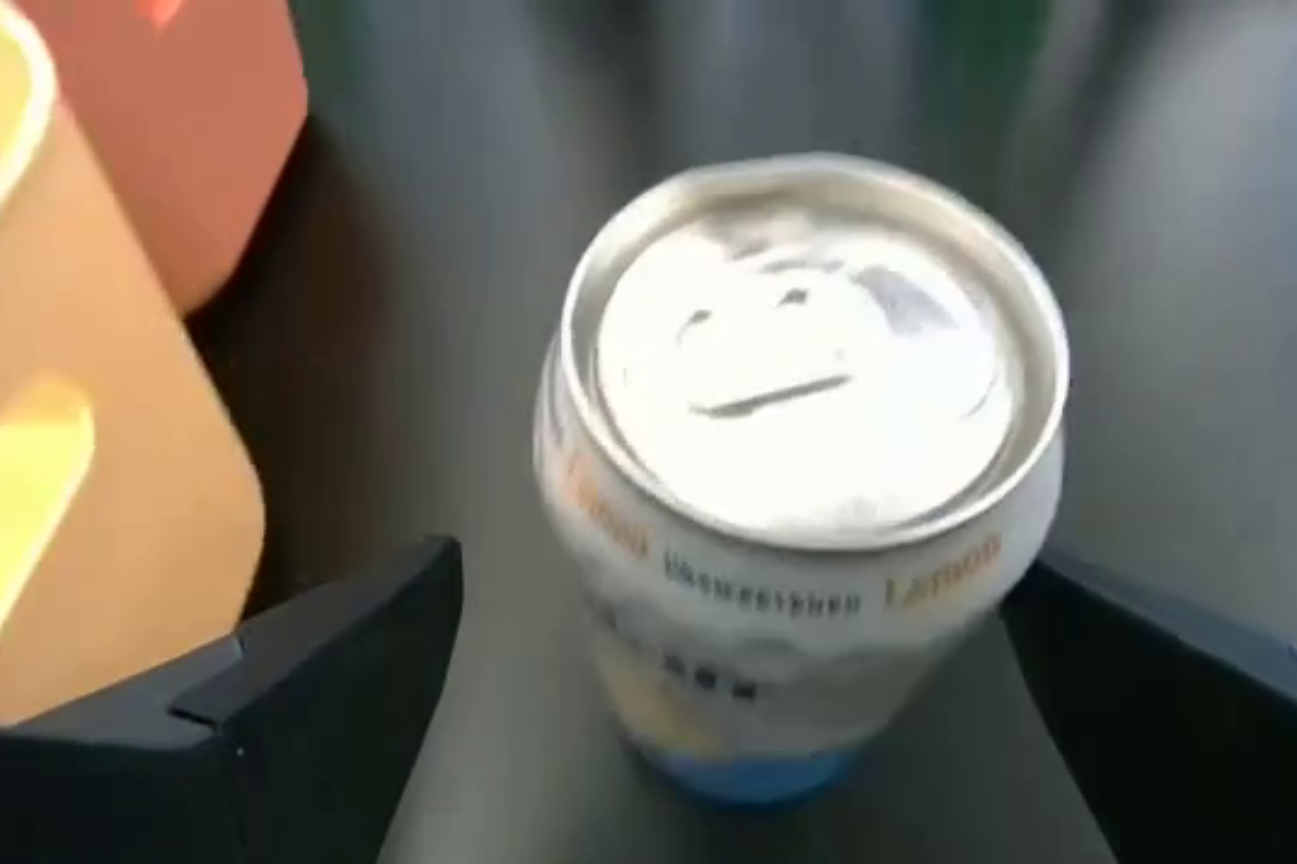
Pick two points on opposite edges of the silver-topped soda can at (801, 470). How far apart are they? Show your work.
Real size ≈ 6.2 cm
Opposite edges: (578, 266), (970, 626)
Apparent size = √((970 − 578)² + (626 − 266)²) = 532 px
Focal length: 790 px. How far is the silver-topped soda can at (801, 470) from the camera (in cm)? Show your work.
Depth = focal length × real size ÷ apparent size = 790 × 6.2 ÷ 532 = 9.2 cm
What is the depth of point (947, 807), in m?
0.172
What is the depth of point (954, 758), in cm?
17.8
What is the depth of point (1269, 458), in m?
0.218
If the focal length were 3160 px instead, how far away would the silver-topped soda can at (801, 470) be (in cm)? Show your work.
Depth = focal length × real size ÷ apparent size = 3160 × 6.2 ÷ 532 = 36.8 cm
